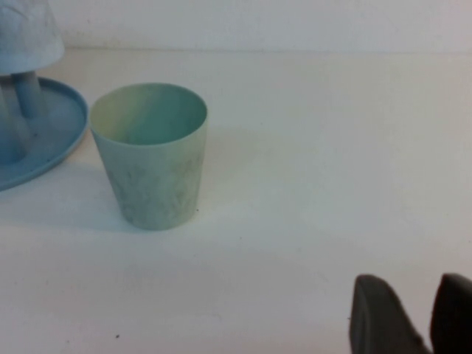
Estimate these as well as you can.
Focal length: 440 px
<question>In the real world, how wide is the green cup at (150, 125)? In millimetres, please. Tell me briefly.</question>
<answer>To grasp the green cup at (150, 125), the gripper must open about 67 mm.</answer>
<question>How long is the green cup at (150, 125) in actual size? In millimetres, please. Tell me briefly.</question>
<answer>Measured along its longest side, the green cup at (150, 125) is about 105 mm.</answer>
<question>How far into the scene is the green cup at (150, 125), counting from the camera? In millimetres, please. Tell me briefly.</question>
<answer>From the lens, the green cup at (150, 125) is about 336 mm away.</answer>
